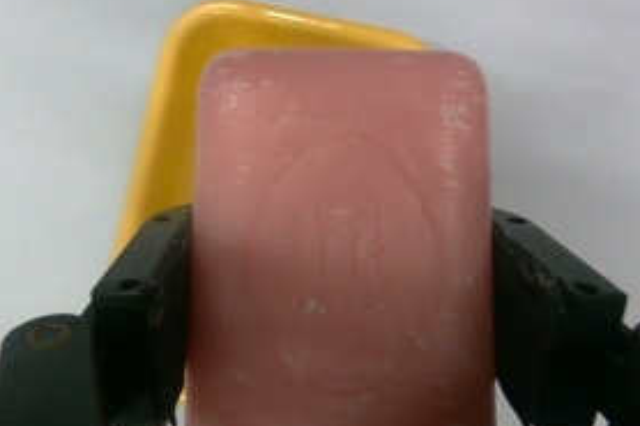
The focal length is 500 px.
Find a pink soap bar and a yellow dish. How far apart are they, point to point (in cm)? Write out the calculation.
Pink soap bar: at (341, 339), depth ≈ 7.1 cm
Yellow dish: at (226, 24), depth ≈ 15.9 cm
Gap across the image ≈ 8.4 cm
Depth gap = 15.9 − 7.1 = 8.8 cm
Straight-line distance = √(gap across the image² + depth gap²) = √(8.4² + 8.8²) = 12.2 cm
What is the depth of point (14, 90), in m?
0.198
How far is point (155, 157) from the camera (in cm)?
16.1
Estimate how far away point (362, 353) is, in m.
0.071
